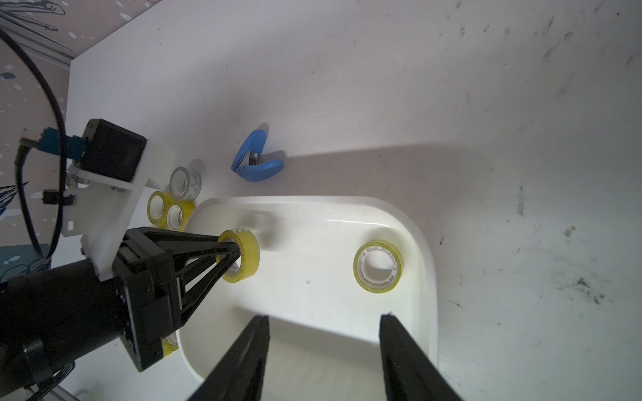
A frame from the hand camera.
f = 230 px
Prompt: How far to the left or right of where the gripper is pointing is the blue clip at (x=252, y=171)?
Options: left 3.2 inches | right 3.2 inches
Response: left 3.2 inches

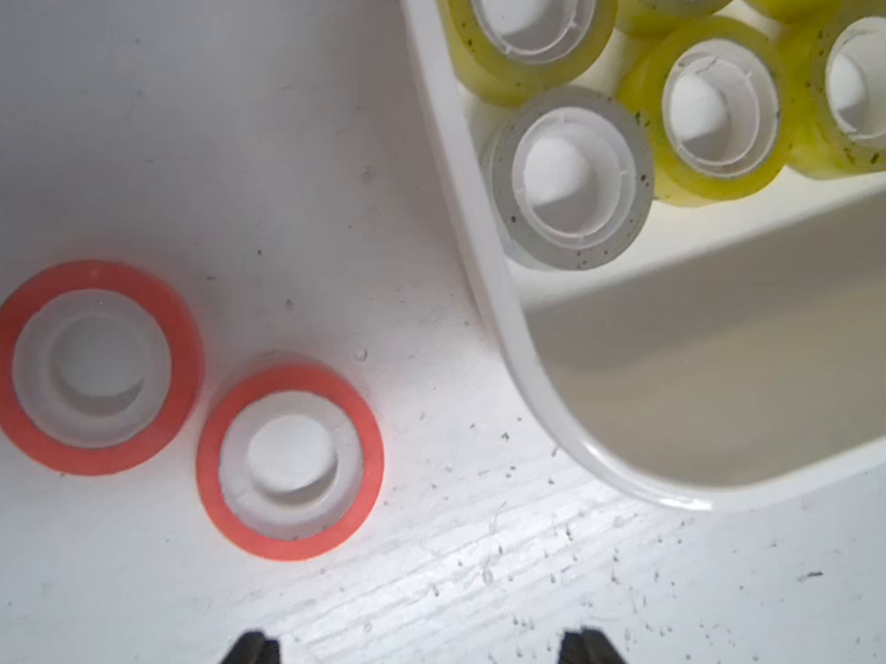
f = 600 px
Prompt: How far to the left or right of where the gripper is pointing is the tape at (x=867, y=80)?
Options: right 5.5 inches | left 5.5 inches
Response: right 5.5 inches

